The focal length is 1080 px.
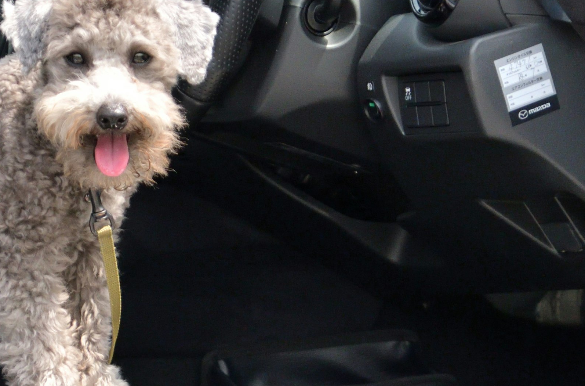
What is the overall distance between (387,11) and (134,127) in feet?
2.05

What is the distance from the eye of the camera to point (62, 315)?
2.18 metres

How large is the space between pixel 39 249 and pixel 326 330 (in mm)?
1194

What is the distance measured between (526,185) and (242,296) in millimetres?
1273

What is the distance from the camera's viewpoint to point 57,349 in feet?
6.97

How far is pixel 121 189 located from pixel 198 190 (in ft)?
3.07

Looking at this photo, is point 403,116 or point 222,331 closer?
point 403,116

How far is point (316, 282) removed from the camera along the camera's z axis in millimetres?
3187

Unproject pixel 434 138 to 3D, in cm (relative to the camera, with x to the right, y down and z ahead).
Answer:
(28, -11, 214)

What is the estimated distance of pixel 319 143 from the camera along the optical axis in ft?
7.82

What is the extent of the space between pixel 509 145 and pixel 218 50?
0.56m

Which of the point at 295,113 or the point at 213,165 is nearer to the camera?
the point at 295,113

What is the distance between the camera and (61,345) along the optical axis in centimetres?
214

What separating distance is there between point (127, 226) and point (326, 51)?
104 centimetres

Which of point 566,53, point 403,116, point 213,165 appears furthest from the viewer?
point 213,165

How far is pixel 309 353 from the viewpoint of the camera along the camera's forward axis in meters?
2.70

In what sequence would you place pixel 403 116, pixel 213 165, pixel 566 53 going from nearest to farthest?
pixel 566 53 < pixel 403 116 < pixel 213 165

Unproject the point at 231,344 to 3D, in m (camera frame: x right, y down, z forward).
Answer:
(-0.17, 0.42, 3.05)

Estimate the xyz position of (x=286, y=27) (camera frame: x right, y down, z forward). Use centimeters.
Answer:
(-1, -34, 220)

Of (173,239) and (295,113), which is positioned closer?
(295,113)

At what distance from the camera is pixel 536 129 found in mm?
1885

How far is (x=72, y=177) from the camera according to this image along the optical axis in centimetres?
204

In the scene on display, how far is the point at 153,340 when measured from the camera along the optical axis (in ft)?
10.00
